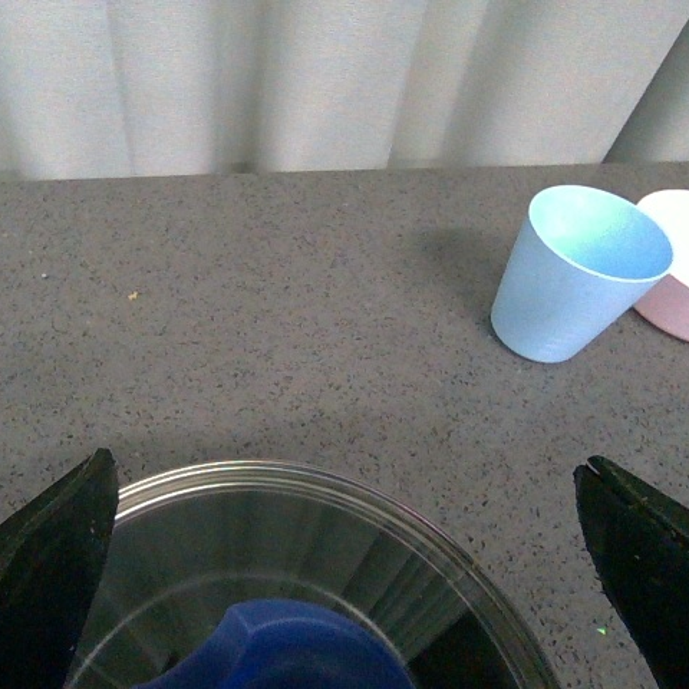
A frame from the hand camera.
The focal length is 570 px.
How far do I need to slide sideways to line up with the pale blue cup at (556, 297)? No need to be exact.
Around 13 cm to the right.
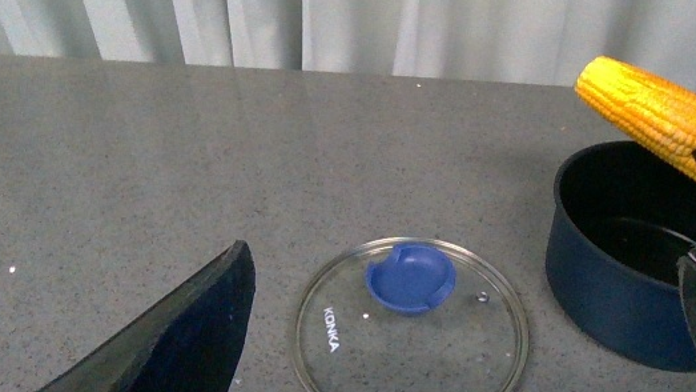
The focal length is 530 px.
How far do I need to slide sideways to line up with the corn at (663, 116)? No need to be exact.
Around 16 cm to the right.
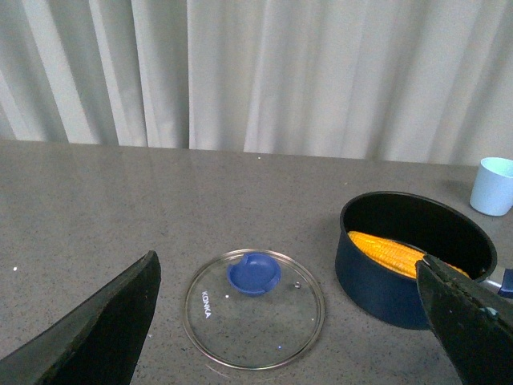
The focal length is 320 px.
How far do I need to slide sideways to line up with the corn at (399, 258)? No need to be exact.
Around 16 cm to the right.
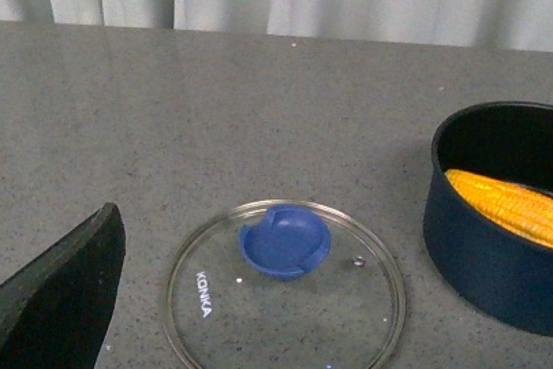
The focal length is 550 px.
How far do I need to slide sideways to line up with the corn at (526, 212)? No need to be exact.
Around 16 cm to the right.
